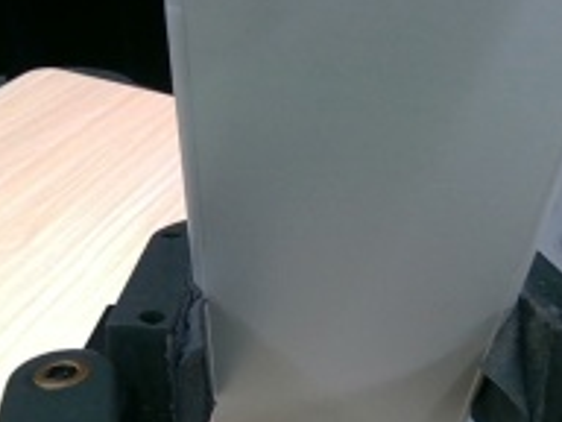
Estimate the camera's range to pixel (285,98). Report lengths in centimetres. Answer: 7 cm
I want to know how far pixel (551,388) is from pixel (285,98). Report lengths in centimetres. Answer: 5 cm
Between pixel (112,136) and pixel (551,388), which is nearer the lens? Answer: Pixel (551,388)
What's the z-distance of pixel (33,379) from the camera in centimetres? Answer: 7 cm
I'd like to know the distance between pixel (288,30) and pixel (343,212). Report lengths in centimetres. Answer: 2 cm
